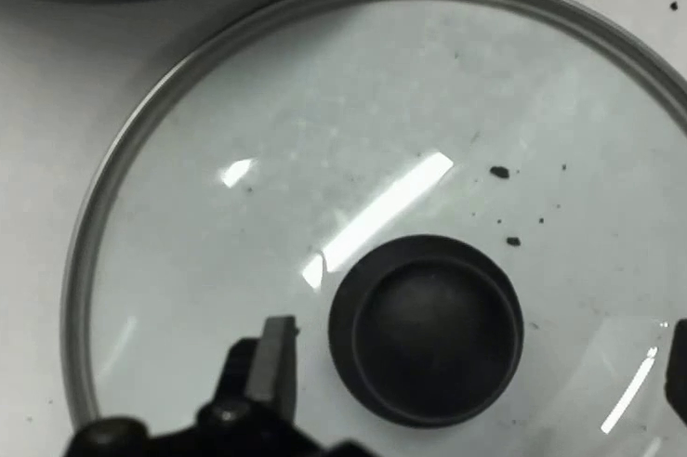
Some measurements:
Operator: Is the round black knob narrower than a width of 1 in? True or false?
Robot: False
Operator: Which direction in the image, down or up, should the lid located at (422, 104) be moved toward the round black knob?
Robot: Down
